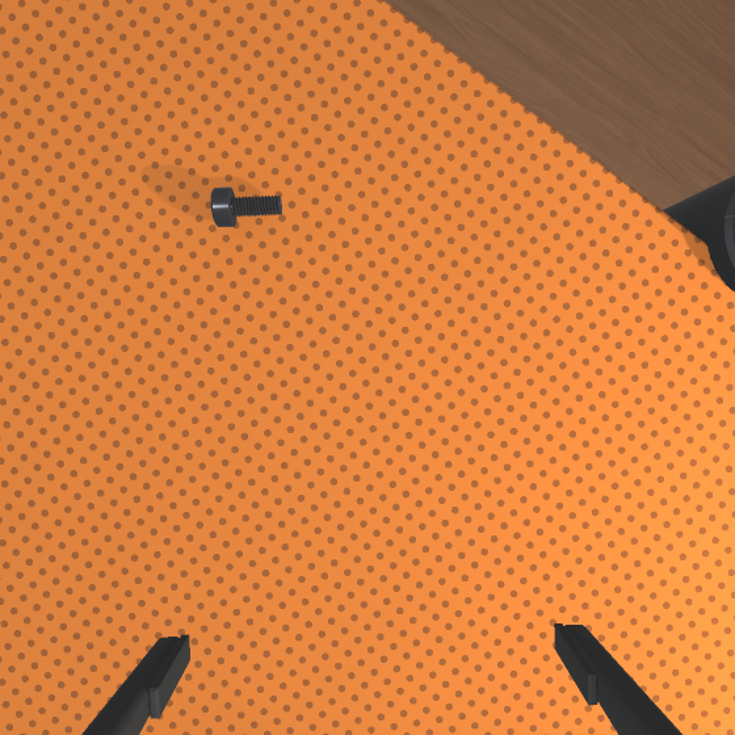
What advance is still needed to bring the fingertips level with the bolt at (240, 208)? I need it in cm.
22 cm in the pointing direction.
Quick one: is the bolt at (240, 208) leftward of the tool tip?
yep
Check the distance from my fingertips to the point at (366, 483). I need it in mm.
approx 233 mm
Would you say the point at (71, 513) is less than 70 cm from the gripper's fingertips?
yep
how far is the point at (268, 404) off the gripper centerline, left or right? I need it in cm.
6 cm to the left, approximately.
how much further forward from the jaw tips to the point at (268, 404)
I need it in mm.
233 mm ahead.
